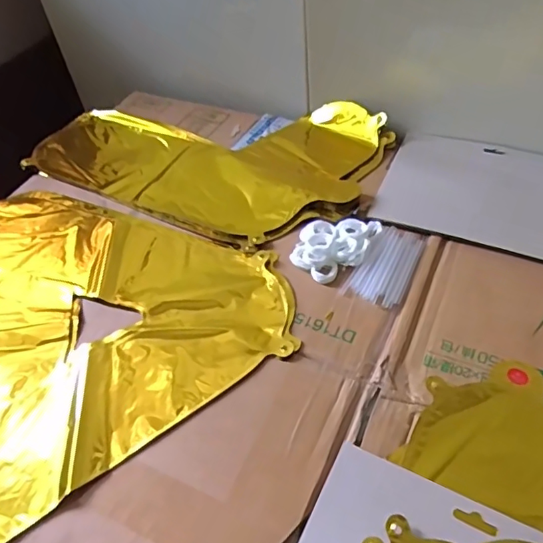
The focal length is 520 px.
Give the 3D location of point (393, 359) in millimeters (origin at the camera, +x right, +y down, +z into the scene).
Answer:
(99, 72, 423)

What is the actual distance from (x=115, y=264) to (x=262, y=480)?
259 millimetres

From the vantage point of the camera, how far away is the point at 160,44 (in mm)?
1112

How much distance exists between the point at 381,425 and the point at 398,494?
0.051 meters

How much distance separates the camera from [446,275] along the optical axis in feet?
1.580

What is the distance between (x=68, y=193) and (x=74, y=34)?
50.1 centimetres

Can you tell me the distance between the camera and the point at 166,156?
2.091ft

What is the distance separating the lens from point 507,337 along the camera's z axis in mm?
432

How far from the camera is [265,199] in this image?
559 mm

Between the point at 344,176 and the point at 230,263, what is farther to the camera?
the point at 344,176

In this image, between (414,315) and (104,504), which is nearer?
(104,504)

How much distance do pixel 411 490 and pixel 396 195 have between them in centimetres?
30.8

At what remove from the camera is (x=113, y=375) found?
1.404ft

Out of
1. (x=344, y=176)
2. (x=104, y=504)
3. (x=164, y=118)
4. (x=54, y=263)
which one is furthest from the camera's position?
(x=164, y=118)

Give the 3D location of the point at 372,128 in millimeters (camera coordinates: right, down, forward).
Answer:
(121, -172, 623)

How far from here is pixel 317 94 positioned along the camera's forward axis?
67.5 centimetres

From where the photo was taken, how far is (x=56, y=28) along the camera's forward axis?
3.009ft

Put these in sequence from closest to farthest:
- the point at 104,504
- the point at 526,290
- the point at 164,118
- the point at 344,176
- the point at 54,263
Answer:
the point at 104,504, the point at 526,290, the point at 54,263, the point at 344,176, the point at 164,118

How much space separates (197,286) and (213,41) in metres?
0.877

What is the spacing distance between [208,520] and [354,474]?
105mm

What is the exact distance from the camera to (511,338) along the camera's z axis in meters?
0.431

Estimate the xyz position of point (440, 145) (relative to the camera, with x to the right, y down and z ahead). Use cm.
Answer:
(20.1, -15.0, 61.8)

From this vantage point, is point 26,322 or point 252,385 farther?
point 26,322
